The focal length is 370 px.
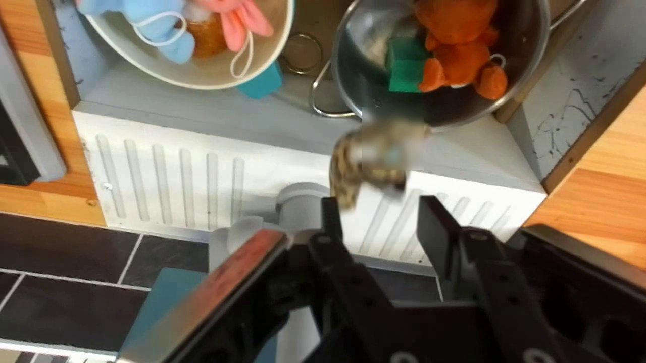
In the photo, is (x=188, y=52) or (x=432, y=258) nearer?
(x=432, y=258)

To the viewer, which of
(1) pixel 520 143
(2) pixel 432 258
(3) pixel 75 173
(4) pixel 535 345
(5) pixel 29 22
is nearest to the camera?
(4) pixel 535 345

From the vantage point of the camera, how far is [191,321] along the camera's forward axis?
0.08 metres

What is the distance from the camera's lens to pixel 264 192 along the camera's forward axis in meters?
0.27

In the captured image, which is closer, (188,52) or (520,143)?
(188,52)

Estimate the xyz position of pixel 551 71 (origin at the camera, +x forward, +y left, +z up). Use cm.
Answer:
(28.1, -17.3, 8.3)

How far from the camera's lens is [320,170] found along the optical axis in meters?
0.25

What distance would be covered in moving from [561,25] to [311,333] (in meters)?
0.27

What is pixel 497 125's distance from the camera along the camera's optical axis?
0.31 meters

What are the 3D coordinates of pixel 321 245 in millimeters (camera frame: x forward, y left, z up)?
(123, 0, -21)

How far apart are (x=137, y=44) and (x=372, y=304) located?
22.7 cm

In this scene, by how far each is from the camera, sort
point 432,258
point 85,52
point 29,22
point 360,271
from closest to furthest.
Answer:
1. point 360,271
2. point 432,258
3. point 29,22
4. point 85,52

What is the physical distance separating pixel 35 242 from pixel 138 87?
16.9cm

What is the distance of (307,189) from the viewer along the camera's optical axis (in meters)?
0.26

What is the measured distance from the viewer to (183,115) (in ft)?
0.80

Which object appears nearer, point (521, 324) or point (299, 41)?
point (521, 324)

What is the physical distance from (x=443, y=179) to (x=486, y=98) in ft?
0.22

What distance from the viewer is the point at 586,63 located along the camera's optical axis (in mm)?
250

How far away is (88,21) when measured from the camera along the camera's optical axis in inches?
9.14

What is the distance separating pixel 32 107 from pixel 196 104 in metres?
0.09

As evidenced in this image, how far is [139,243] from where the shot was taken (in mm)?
325

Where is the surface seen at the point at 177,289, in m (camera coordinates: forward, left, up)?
(0.248, 0.097, -0.072)

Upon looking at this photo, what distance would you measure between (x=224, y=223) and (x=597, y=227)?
28.5cm
